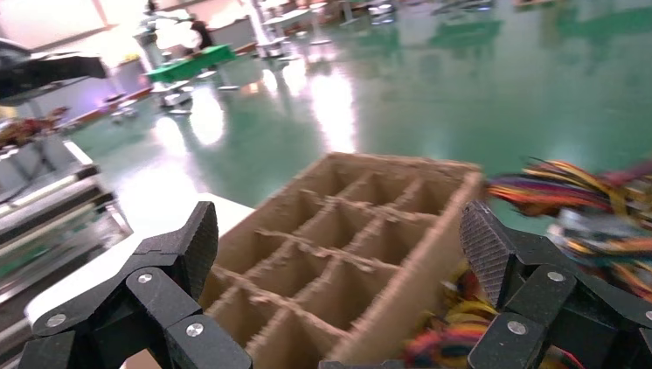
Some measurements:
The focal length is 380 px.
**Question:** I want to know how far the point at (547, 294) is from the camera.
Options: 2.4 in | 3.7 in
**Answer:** 3.7 in

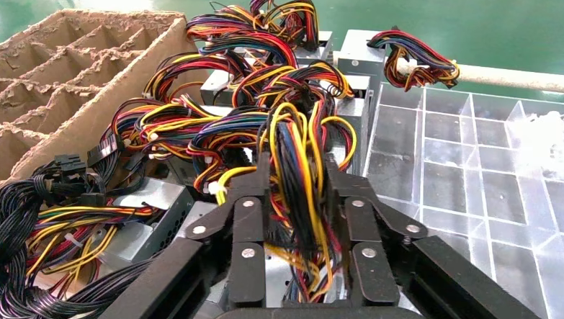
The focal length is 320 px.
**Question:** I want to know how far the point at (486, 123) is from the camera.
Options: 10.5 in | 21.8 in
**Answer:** 21.8 in

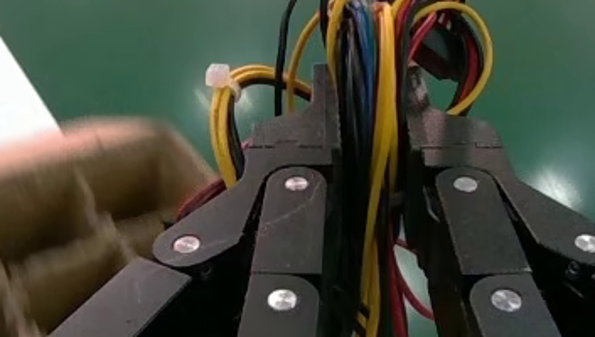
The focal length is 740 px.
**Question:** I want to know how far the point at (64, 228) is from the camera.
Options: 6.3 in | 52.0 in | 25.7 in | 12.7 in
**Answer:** 25.7 in

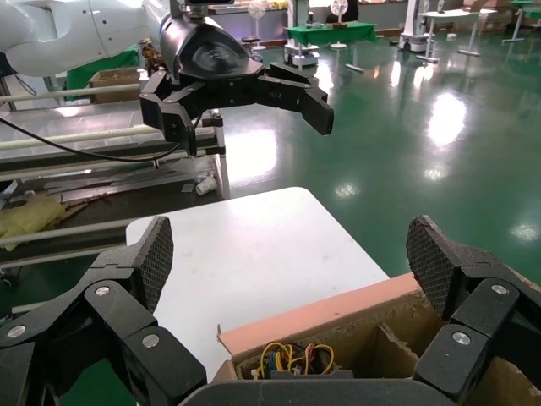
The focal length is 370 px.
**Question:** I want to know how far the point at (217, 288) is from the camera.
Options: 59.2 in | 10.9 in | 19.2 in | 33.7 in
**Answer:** 33.7 in

